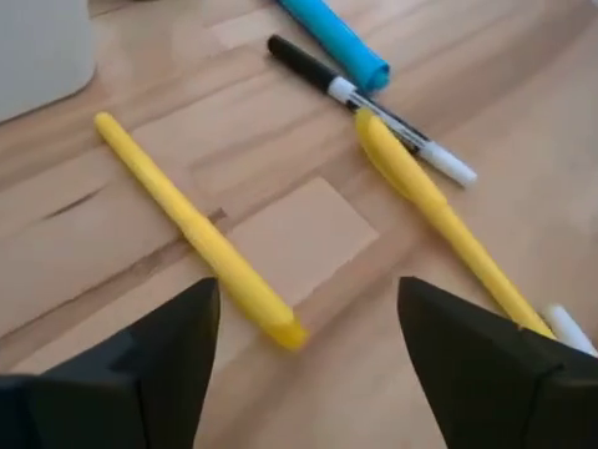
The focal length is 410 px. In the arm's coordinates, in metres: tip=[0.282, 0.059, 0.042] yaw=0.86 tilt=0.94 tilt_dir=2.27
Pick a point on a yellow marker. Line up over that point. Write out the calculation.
Yellow marker: pixel (261, 303)
Going straight down, the gripper lands at: (282, 342)
Offset right in the image ≈ -0.009 m
Offset up in the image ≈ 0.012 m
Image right, in the arm's axes = (cos(yaw), sin(yaw)) = (cos(0.86), sin(0.86)) = (0.652, 0.758)
Image up, in the arm's axes = (-sin(yaw), cos(yaw)) = (-0.758, 0.652)
Move = offset right × image right + offset up × image up = -0.009 × (0.652, 0.758) + 0.012 × (-0.758, 0.652) = (-0.015, 0.001) m
Goal = tip + move = (0.282, 0.059) + (-0.015, 0.001) = (0.267, 0.060) m
Length of the move = √((-0.015)² + 0.001²) = 0.015 m
Lined up to begin with (within 0.02 m)? 0.015 < 0.02, so yes
